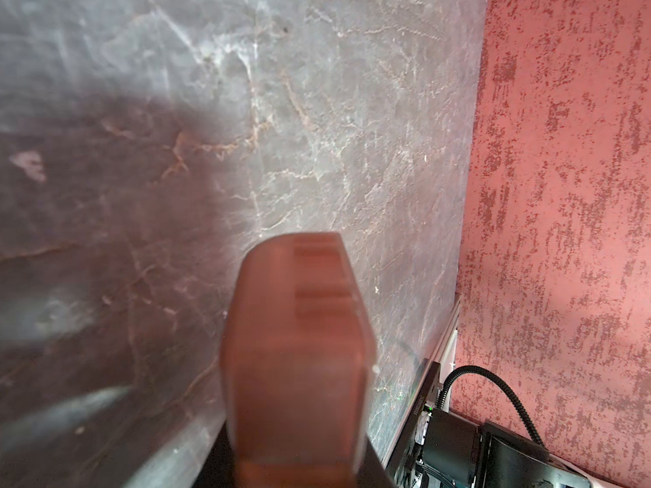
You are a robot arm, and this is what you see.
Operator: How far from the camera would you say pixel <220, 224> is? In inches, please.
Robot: The depth is 3.7 in.
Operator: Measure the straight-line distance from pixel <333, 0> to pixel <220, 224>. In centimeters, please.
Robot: My estimate is 11.1 cm.
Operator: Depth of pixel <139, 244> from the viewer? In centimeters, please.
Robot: I'd say 7.2 cm.
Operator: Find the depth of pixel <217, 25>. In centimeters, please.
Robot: Close to 8.3 cm.
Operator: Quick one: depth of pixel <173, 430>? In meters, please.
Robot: Roughly 0.089 m.
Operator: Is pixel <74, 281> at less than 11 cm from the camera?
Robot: yes
